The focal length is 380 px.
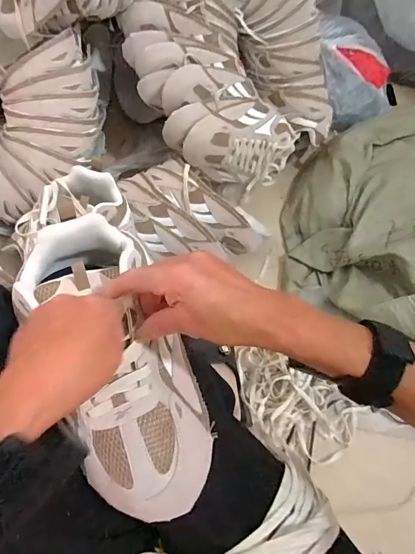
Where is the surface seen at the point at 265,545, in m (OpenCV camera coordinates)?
(0.043, 0.203, 0.304)

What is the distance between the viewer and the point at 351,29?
82.9cm

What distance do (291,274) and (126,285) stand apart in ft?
1.686

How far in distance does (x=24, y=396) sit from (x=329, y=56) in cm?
89.0

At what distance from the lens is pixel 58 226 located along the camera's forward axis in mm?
324

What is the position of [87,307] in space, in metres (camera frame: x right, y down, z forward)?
(-0.080, 0.020, 0.245)

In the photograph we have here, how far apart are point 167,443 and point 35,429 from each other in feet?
0.441

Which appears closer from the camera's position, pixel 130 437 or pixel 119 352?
pixel 119 352

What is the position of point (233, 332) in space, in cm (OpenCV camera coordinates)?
(1.7, 3.8, 26.9)

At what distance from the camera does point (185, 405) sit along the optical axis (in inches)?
12.75

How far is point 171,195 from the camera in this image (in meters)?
0.643

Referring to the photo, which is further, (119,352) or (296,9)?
(296,9)

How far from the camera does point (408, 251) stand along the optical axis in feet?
2.182

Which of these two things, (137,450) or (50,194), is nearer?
(137,450)

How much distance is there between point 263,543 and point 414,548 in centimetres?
48.6

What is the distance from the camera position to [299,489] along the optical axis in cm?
34.9

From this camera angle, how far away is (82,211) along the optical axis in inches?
19.80

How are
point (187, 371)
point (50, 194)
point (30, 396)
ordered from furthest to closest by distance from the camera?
point (50, 194) > point (187, 371) > point (30, 396)

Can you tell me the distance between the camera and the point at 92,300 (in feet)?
0.824

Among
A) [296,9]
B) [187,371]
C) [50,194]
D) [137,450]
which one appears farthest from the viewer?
[296,9]

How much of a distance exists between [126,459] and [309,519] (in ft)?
0.515

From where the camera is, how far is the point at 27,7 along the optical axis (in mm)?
542

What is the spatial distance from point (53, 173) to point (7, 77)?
180 millimetres
